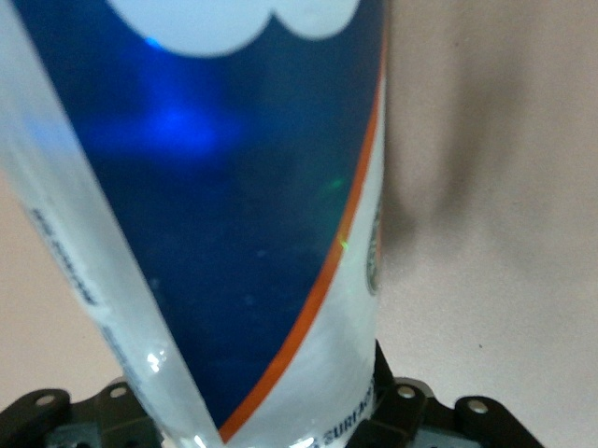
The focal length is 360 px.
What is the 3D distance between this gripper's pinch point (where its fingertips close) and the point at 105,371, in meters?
0.102

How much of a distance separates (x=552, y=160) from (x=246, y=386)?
0.121 metres

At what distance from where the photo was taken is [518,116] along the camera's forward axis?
11.3cm

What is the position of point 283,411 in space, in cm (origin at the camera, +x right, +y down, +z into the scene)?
(-0.4, 4.1, 8.2)

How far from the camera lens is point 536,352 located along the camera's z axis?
18.1 cm

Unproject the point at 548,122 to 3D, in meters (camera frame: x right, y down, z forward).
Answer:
(0.078, -0.033, 0.114)

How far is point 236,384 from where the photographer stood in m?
0.073

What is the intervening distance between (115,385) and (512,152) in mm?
151

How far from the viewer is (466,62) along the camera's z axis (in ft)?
0.340

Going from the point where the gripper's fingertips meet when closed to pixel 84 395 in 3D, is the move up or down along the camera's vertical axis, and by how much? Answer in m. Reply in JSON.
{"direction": "down", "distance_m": 0.035}

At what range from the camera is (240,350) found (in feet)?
0.227

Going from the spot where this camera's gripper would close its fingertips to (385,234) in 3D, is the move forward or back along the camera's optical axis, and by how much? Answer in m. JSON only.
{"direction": "back", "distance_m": 0.024}

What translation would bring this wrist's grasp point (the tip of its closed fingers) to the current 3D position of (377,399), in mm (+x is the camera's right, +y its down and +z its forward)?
(35, -7, -49)

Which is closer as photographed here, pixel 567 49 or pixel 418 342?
pixel 567 49

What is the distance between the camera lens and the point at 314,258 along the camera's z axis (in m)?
0.066

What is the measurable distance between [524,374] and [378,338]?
0.087 m

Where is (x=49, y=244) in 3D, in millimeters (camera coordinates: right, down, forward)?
(-43, 3, 61)

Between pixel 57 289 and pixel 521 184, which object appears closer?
pixel 521 184

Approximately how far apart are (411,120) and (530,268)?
0.282ft

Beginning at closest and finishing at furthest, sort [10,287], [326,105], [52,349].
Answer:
[326,105] < [10,287] < [52,349]

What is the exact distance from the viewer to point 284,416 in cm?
8.3

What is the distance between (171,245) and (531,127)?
116mm

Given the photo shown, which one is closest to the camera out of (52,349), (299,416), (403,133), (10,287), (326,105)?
(326,105)

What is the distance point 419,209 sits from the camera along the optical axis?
133 mm

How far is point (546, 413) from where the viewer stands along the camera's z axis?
0.214 meters

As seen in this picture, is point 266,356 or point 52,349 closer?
point 266,356

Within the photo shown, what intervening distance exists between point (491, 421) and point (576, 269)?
9.0 cm
